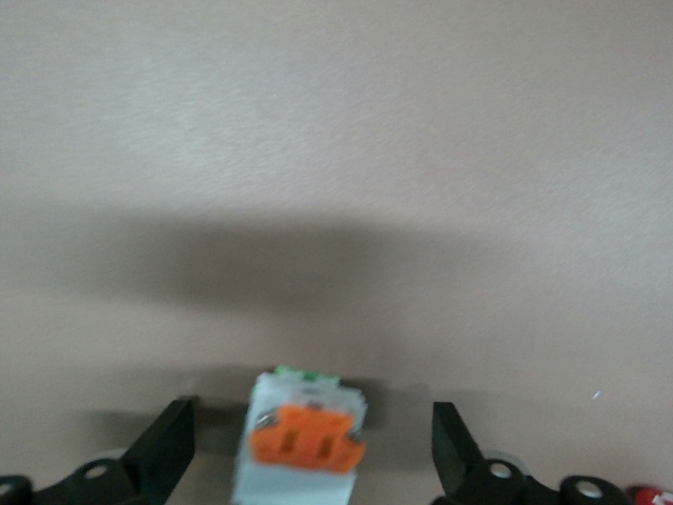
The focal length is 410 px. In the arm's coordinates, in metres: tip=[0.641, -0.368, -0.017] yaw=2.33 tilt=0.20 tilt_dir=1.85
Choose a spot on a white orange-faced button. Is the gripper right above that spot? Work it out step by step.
White orange-faced button: pixel (303, 448)
Where the gripper would land: (314, 411)
Error right in the image: about -0.007 m
Error up in the image: about 0.004 m
Image right, in the arm's axes = (cos(yaw), sin(yaw)) = (cos(2.33), sin(2.33)) = (-0.688, 0.725)
Image up, in the arm's axes = (-sin(yaw), cos(yaw)) = (-0.725, -0.688)
Move = error right * image right + error up * image up = -0.007 * (-0.688, 0.725) + 0.004 * (-0.725, -0.688) = (0.002, -0.008) m
Goal = tip + move = (0.641, -0.368) + (0.002, -0.008) = (0.643, -0.376) m
Distance to move = sqrt(0.002^2 + (-0.008)^2) = 0.008 m
Lined up (within 0.02 m)? 0.008 < 0.02, so yes
